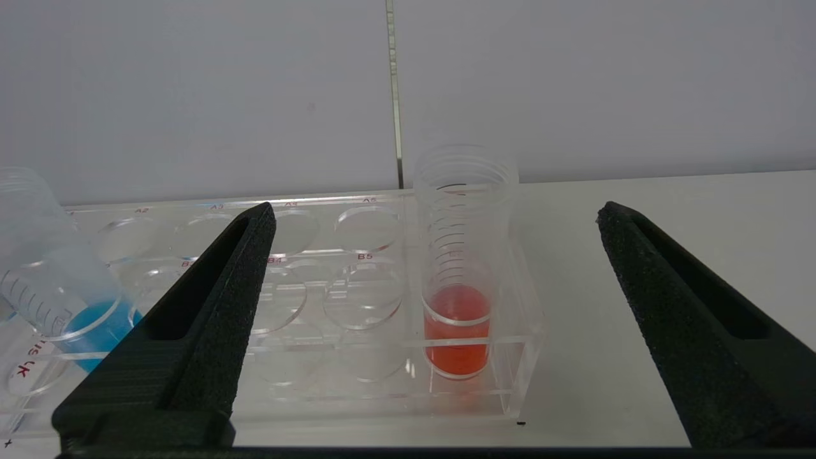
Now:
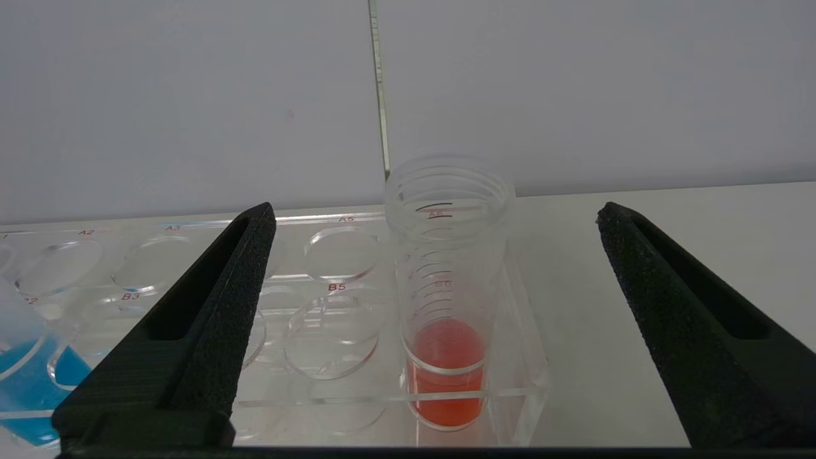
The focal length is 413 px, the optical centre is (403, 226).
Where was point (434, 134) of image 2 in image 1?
[447, 124]
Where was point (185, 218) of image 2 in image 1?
[223, 199]
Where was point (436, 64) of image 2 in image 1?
[450, 60]
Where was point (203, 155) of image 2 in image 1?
[240, 143]
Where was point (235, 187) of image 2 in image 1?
[268, 172]
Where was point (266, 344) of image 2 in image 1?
[300, 312]
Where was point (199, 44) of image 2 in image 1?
[241, 45]
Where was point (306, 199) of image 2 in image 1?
[332, 182]
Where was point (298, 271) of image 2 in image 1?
[327, 245]
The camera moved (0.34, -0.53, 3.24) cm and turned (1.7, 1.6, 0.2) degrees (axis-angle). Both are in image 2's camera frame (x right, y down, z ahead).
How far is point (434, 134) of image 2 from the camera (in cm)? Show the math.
Same point in image 1: (447, 124)
Lens distortion: small
Without the rotation = (447, 124) rotated by (-1.7, -1.6, -0.2) degrees = (435, 137)
Parallax in y = 137 − 134 = 3 px, too small to triangulate
Depth by eye ≈ 28.2 cm
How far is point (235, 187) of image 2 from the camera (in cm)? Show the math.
Same point in image 1: (268, 172)
Lens distortion: small
Without the rotation = (268, 172) rotated by (-1.7, -1.6, -0.2) degrees = (255, 184)
Parallax in x = 255 − 235 = 20 px
Pixels from centre = 255 − 403 = -148 px
Depth = (focal length × move right − pixels from centre × move ahead) / parallax = (413 × 0.34 − (-148) × 3.24) / 20 = (140.42 − (-479.52)) / 20 = 619.94 / 20 = 31.0 cm
